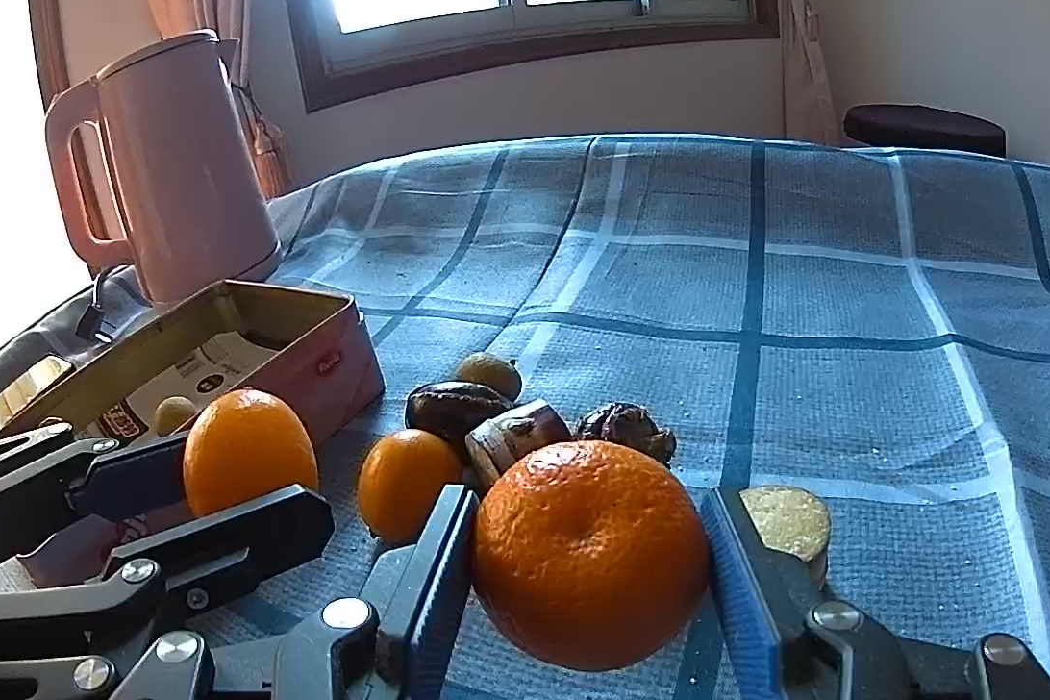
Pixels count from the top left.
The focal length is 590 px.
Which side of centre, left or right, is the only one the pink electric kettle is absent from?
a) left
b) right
b)
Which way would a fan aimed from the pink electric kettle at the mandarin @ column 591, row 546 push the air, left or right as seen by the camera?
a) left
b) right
b)
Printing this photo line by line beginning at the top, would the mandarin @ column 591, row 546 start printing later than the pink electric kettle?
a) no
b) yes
b)
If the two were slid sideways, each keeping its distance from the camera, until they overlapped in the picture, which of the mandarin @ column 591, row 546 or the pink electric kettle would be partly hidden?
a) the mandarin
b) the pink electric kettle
b)
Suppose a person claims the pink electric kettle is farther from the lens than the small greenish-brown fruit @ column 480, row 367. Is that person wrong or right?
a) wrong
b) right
b)
